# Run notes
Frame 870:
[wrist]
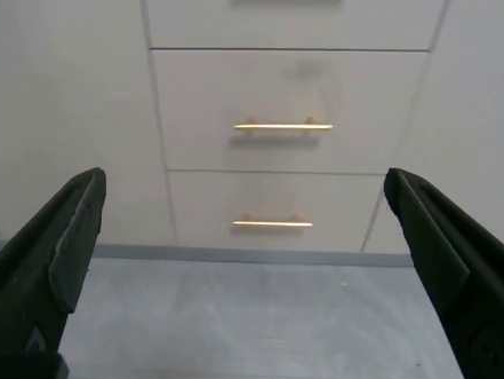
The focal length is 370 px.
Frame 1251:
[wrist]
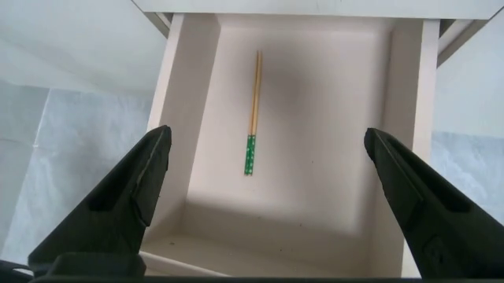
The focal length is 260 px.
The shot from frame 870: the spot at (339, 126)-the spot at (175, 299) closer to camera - The spot at (339, 126).
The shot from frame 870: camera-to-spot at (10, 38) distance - 505 millimetres.
